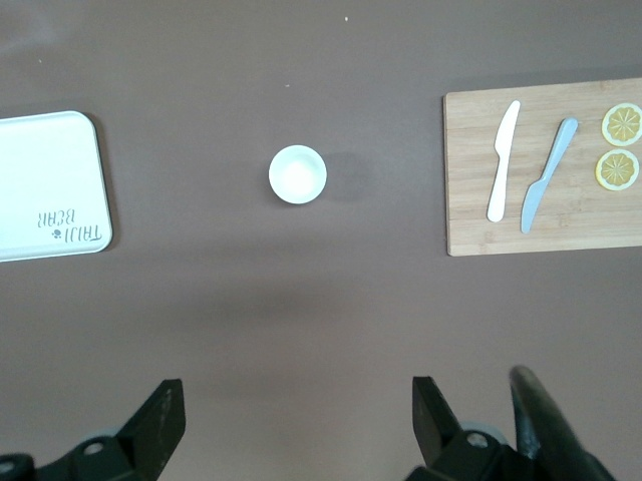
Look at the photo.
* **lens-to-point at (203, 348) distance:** 0.634 m.
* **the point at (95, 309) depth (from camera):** 0.635 m.
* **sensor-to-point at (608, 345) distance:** 0.600 m.
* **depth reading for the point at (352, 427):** 0.638 m.
